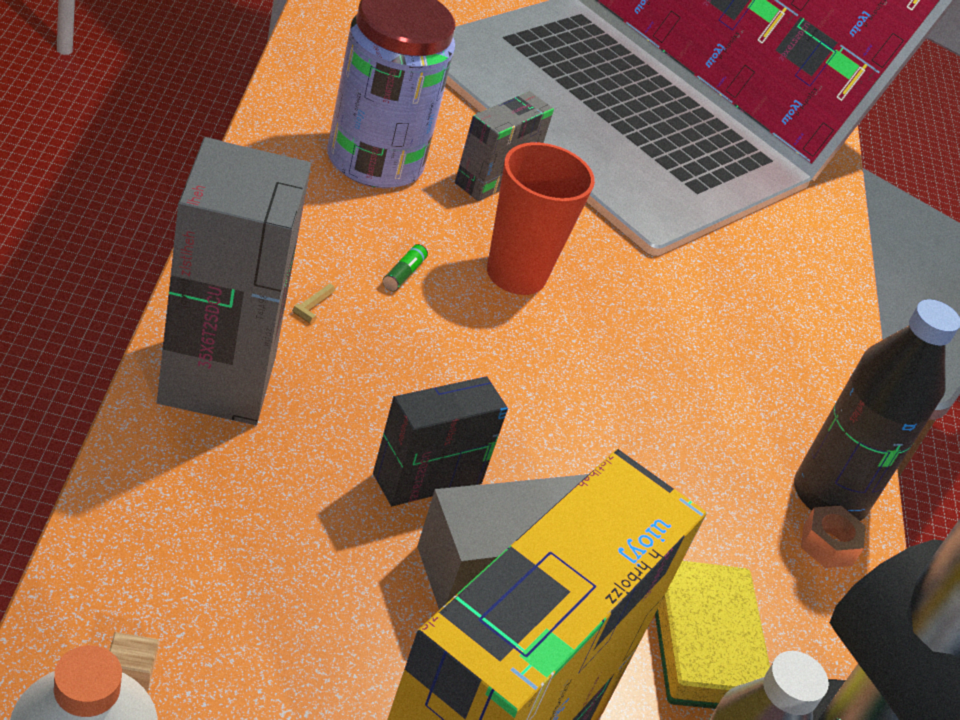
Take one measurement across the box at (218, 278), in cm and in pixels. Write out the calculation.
Real span ≈ 7.3 cm
Edge pixels: (171, 270), (287, 291)
Span in the image = √((287 − 171)² + (291 − 270)²) = 118 px
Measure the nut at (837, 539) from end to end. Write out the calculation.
Real span ≈ 4.3 cm
Edge pixels: (807, 519), (859, 554)
Span in the image = √((859 − 807)² + (554 − 519)²) = 63 px
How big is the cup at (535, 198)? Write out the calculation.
Real span ≈ 11.8 cm
Edge pixels: (494, 282), (561, 147)
Span in the image = √((561 − 494)² + (282 − 147)²) = 151 px
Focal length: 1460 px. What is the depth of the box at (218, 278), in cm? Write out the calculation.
Depth = focal length × real span ÷ span in the image = 1460 × 7.3 ÷ 118 = 90.3 cm
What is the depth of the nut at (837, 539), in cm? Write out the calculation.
Depth = focal length × real span ÷ span in the image = 1460 × 4.3 ÷ 63 = 99.7 cm
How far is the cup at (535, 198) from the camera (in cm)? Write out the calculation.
Depth = focal length × real span ÷ span in the image = 1460 × 11.8 ÷ 151 = 114.1 cm
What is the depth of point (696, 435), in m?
1.093
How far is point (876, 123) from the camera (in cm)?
317.8
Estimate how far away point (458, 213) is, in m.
1.220
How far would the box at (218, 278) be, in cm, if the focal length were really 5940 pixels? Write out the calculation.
Depth = focal length × real span ÷ span in the image = 5940 × 7.3 ÷ 118 = 367.5 cm
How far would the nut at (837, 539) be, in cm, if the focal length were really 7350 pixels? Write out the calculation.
Depth = focal length × real span ÷ span in the image = 7350 × 4.3 ÷ 63 = 501.7 cm
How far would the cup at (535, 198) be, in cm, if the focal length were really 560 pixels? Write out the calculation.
Depth = focal length × real span ÷ span in the image = 560 × 11.8 ÷ 151 = 43.8 cm
